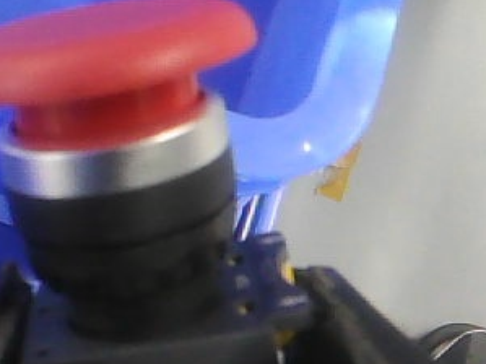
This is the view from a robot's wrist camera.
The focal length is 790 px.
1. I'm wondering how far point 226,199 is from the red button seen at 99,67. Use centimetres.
2.8 cm or so.
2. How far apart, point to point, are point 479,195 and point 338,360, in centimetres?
Around 120.3 cm.
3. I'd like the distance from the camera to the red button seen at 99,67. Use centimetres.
Roughly 8.7 cm from the viewpoint.
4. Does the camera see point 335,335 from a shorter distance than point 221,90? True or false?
True
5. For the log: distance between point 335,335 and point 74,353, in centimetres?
It's about 3.3 cm.
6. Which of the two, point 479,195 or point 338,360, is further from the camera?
Point 479,195 lies farther out.
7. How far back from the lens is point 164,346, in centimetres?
Approximately 10.3 cm.
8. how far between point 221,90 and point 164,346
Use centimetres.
Around 26.9 cm.
